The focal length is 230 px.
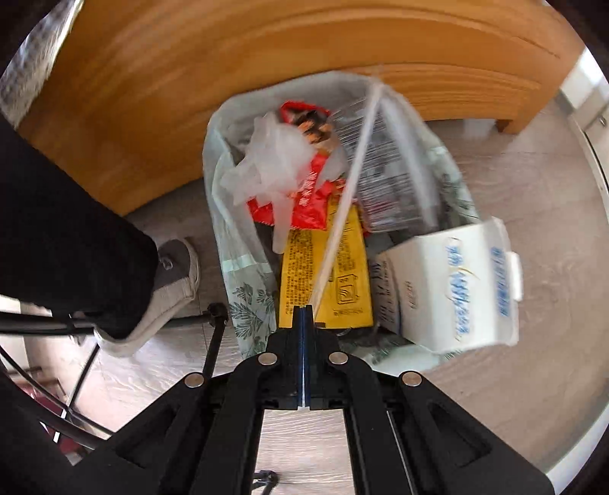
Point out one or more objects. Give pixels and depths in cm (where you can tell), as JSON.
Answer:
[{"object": "open trash bag", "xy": [225, 213]}, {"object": "long clear straw", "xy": [348, 194]}, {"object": "white carton", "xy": [455, 282], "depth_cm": 9.9}]

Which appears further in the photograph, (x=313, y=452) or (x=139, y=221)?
(x=139, y=221)

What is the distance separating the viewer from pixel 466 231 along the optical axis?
0.098 metres

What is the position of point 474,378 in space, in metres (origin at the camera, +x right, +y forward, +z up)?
(0.287, 0.271, -0.211)

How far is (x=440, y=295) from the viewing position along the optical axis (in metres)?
0.103

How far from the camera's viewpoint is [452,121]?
33.9cm

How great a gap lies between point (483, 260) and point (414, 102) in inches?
10.65

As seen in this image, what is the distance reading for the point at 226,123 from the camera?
201 millimetres

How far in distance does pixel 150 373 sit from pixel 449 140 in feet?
2.562

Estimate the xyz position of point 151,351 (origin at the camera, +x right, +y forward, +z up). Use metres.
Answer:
(-0.327, 0.397, -0.214)

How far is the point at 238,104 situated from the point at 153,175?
0.670ft

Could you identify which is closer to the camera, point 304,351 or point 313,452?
point 304,351

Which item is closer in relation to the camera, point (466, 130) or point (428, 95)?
point (428, 95)

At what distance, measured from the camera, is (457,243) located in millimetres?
100

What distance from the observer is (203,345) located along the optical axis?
0.373 m

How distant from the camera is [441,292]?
0.338ft

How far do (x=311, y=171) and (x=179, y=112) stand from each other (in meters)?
0.174

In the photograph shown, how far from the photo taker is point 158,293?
0.299 meters
